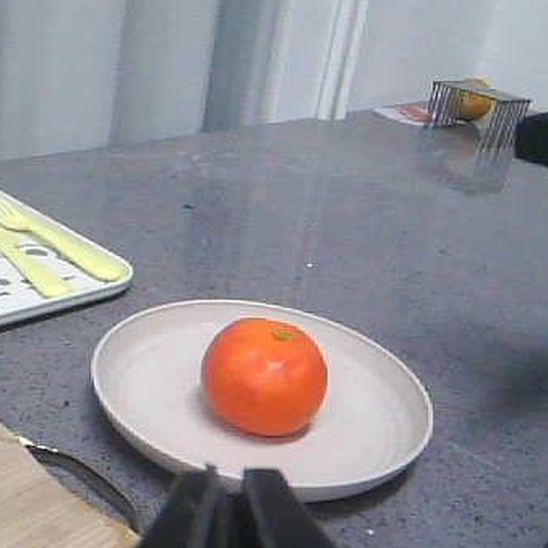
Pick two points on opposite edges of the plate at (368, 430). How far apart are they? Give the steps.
Real span ≈ 19.4 cm
Edges: (92, 373), (431, 425)
Span in the image = √((431 − 92)² + (425 − 373)²) = 343 px
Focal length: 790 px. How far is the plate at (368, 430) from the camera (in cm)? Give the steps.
Depth = focal length × real span / span in the image = 790 × 19.4 / 343 = 44.7 cm
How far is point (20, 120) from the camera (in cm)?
87.6
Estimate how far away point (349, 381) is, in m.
0.512
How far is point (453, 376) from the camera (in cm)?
55.9
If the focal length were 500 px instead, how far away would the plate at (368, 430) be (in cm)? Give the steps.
Depth = focal length × real span / span in the image = 500 × 19.4 / 343 = 28.3 cm
